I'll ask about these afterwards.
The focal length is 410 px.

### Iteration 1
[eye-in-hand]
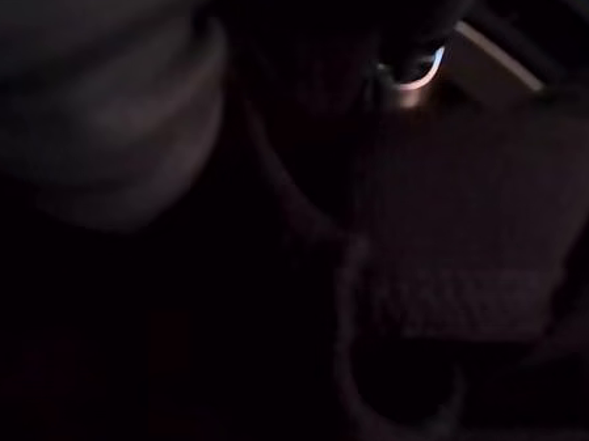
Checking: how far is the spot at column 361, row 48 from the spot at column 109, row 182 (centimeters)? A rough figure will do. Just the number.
6

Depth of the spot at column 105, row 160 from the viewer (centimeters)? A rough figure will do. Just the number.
6

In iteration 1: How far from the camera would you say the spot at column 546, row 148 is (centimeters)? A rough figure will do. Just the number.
7

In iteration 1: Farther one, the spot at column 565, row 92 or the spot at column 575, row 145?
spot at column 565, row 92


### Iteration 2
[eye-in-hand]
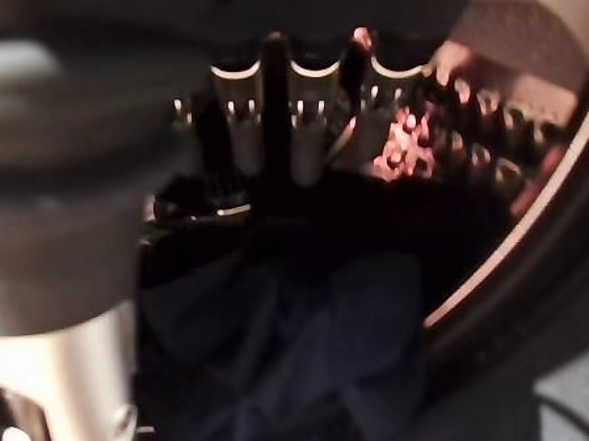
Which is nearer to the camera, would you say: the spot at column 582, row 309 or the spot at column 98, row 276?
spot at column 98, row 276

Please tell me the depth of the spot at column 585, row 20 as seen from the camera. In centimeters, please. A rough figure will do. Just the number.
15

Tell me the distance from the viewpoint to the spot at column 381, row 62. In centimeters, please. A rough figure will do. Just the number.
11


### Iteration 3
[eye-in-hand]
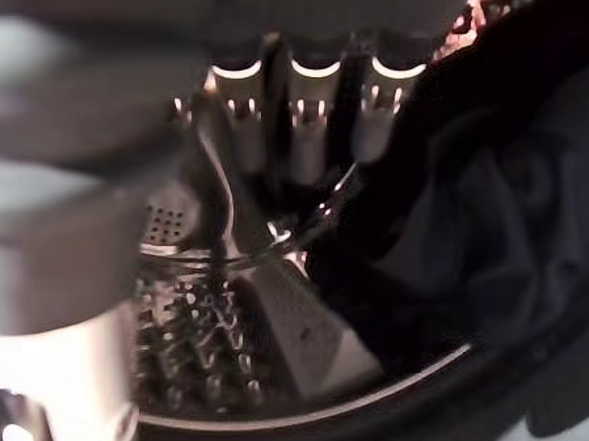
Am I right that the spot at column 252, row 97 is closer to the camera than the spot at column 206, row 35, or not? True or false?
False.

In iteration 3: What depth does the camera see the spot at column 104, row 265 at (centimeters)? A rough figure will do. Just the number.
7

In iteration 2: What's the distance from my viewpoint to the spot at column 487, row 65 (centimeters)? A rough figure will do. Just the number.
16

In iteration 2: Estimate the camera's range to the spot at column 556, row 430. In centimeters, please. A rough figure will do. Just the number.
16

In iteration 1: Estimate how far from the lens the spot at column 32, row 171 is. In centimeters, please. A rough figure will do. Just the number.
6

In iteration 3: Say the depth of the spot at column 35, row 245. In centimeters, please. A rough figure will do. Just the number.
6

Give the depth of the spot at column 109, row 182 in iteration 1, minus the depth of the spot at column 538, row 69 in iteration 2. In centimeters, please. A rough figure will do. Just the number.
-9

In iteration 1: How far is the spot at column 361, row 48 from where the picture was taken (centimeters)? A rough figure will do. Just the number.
9

